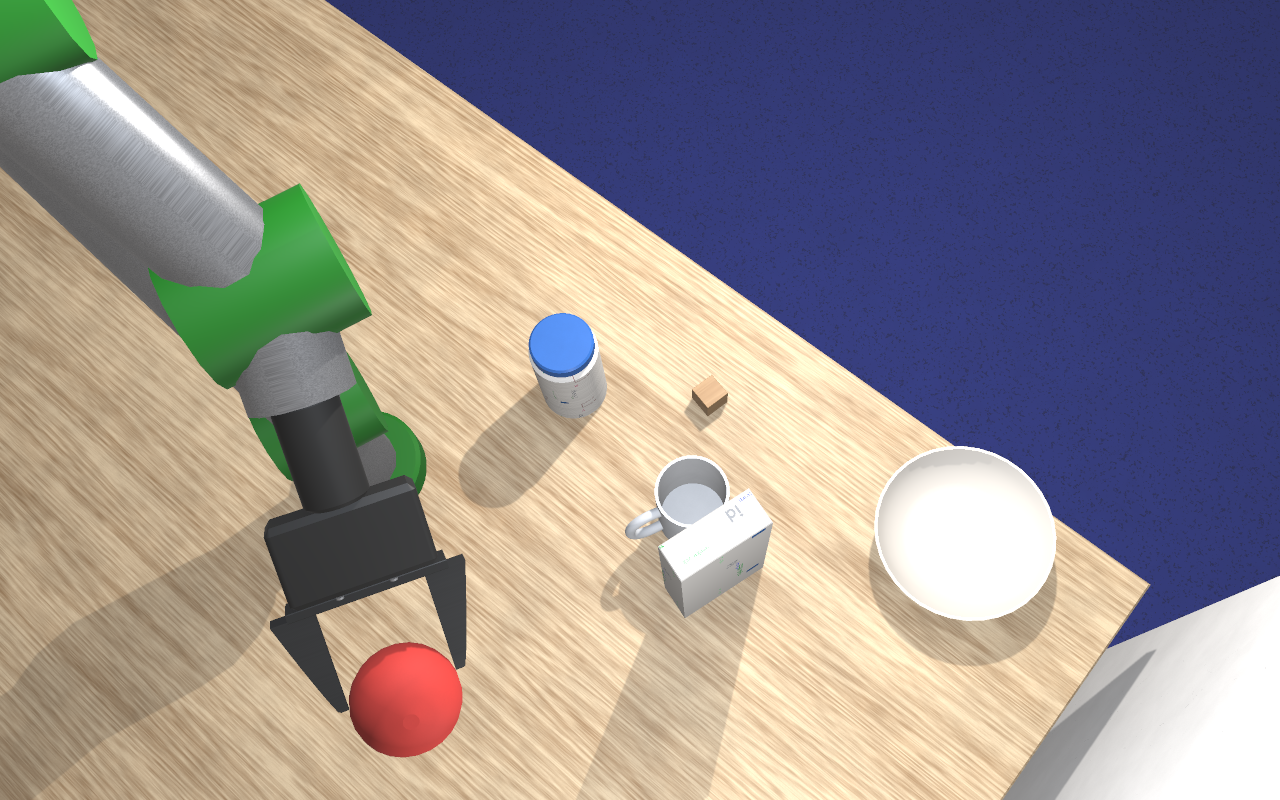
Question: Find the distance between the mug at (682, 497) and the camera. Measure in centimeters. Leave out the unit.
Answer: 114.0

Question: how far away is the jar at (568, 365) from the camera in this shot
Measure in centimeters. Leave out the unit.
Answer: 106.2

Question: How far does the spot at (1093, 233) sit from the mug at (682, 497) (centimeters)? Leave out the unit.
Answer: 130.3

